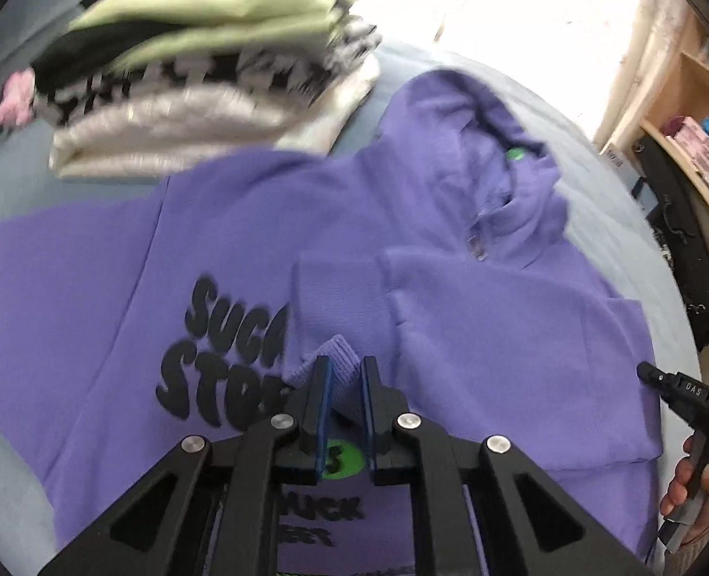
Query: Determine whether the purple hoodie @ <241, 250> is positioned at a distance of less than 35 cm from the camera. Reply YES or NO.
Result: YES
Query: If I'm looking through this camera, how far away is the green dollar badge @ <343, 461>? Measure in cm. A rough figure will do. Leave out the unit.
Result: 12
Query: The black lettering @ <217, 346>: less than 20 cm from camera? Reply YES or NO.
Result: YES
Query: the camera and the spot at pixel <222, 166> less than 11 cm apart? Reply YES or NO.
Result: NO
